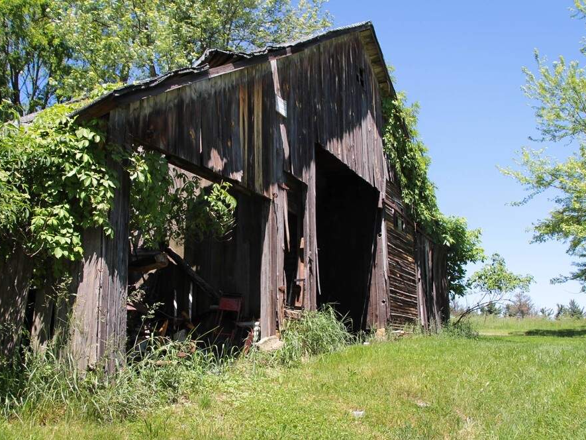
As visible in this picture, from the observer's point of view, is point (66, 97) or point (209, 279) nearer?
point (209, 279)

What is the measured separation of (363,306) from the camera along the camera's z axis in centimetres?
1369

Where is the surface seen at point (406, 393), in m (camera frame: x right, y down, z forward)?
(1.34, 2.05, 6.83)

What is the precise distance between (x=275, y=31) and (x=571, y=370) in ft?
62.8

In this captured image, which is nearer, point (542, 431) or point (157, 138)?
point (542, 431)

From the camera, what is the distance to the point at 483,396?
6728 millimetres

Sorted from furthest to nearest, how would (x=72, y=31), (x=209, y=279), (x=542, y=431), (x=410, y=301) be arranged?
(x=72, y=31) > (x=410, y=301) > (x=209, y=279) > (x=542, y=431)

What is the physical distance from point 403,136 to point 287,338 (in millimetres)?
8241

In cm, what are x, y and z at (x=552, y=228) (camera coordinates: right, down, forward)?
(1046, 33, 2316)

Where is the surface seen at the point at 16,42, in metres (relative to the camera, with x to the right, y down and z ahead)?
(-9.66, -6.22, 20.63)

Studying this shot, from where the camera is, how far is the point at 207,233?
975 centimetres

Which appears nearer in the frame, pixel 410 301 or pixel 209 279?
pixel 209 279

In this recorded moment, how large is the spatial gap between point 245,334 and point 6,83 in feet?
53.2

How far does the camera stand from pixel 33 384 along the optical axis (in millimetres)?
5552

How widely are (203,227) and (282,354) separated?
2.21 meters

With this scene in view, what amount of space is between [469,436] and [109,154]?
4699 millimetres

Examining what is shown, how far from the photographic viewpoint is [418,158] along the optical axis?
51.4 feet

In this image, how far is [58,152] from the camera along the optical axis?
610 centimetres

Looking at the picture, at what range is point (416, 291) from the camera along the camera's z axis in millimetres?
16008

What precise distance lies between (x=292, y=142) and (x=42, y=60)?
1513 cm

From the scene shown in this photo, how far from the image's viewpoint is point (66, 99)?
2126cm

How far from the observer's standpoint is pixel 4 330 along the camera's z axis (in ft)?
21.2

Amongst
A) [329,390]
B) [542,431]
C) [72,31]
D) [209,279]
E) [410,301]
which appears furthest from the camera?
[72,31]
